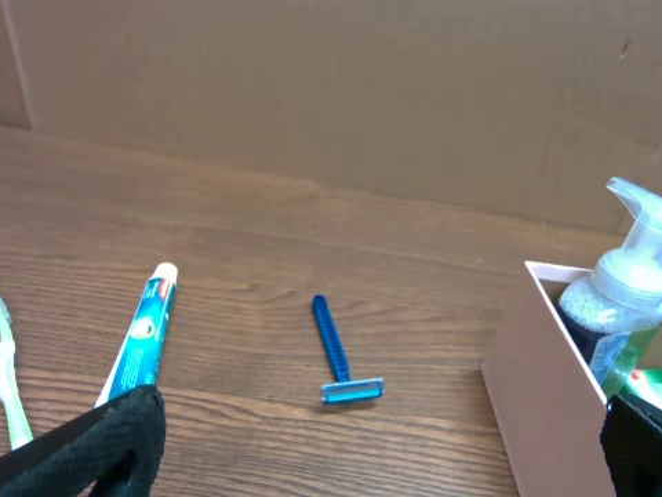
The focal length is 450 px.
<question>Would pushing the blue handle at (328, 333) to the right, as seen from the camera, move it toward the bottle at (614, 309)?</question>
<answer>yes</answer>
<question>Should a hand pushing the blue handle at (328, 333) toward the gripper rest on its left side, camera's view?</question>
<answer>yes</answer>
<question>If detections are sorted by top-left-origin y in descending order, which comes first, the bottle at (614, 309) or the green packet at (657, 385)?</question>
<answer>the green packet</answer>
